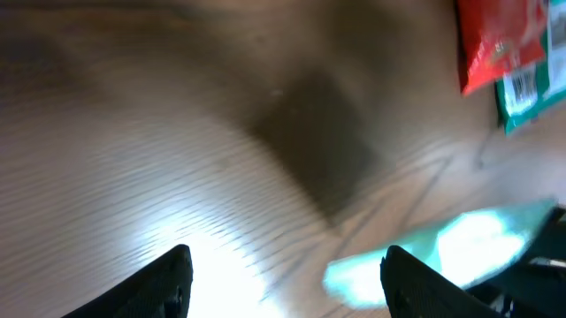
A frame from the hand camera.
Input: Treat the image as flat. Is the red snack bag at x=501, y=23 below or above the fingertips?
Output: above
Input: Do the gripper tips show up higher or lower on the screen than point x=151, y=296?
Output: higher
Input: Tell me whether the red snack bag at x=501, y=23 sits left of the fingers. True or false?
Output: false
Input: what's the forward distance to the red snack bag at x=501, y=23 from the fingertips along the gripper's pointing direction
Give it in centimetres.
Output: 22.3 cm
